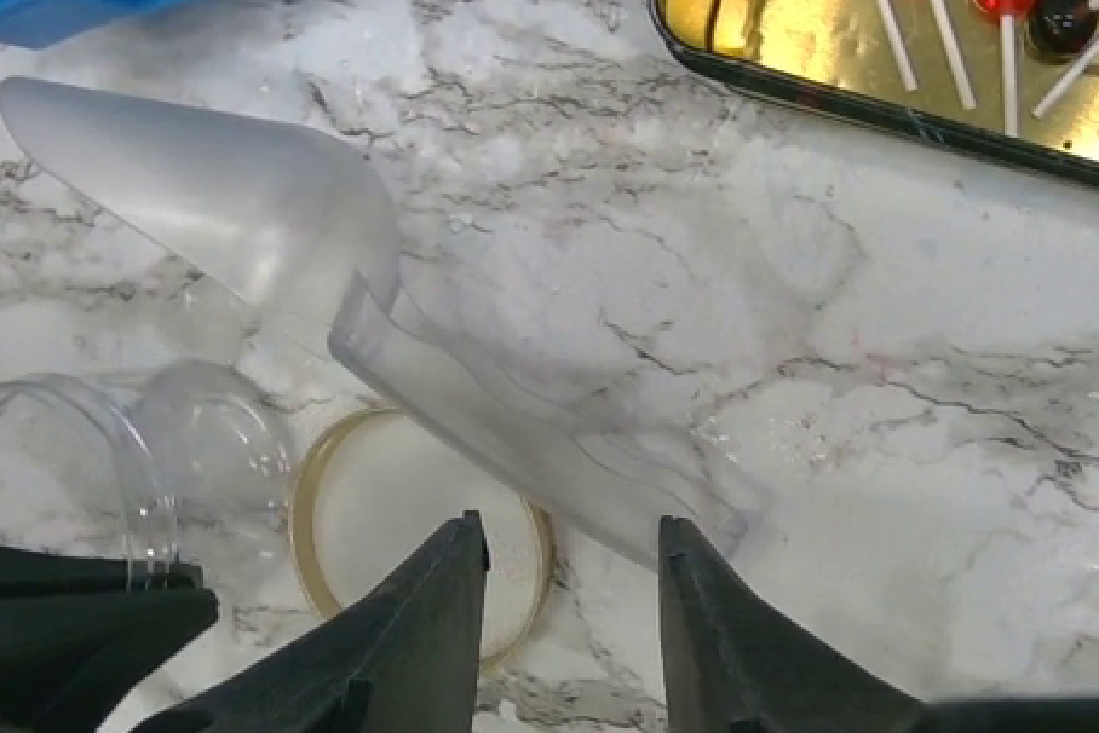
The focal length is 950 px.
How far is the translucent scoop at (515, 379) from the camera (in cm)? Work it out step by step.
Real size: about 20.4 cm
Edge pixels: (101, 92), (739, 535)
Size in pixels = sqrt((739 - 101)^2 + (535 - 92)^2) = 777 px
Depth = focal length * real size / size in pixels = 950 * 20.4 / 777 = 24.9 cm
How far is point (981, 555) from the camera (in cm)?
23.4
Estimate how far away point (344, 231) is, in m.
0.24
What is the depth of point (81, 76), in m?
0.30
